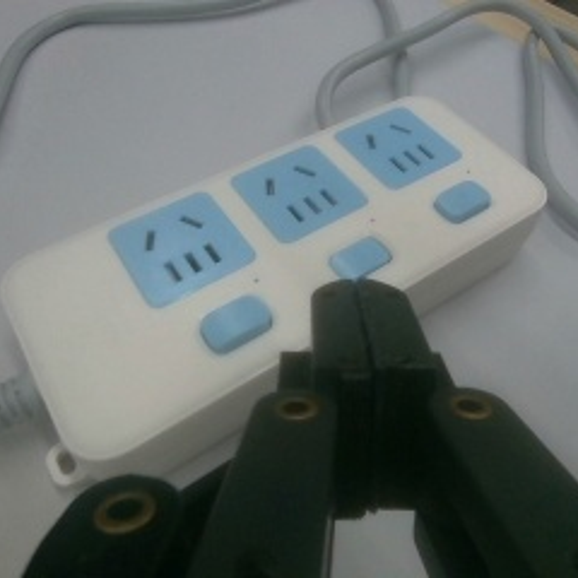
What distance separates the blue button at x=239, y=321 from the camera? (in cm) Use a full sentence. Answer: The range from the camera to the blue button at x=239, y=321 is 14.0cm.
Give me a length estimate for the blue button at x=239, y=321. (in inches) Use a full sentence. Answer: At full length, the blue button at x=239, y=321 measures close to 0.7in.
